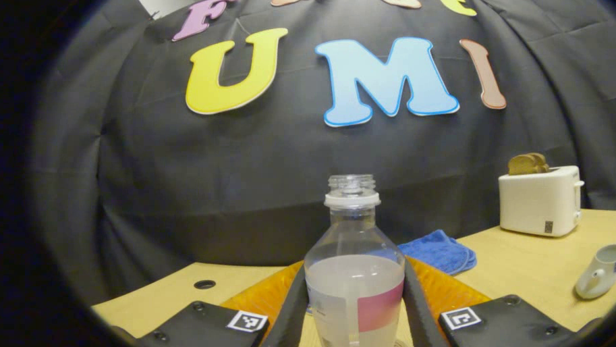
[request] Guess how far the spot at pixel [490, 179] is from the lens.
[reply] 439 millimetres
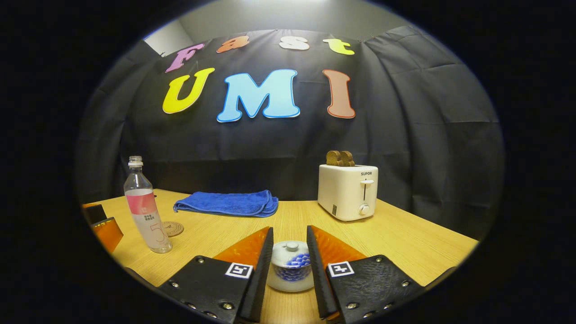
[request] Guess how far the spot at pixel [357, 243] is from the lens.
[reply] 229 millimetres
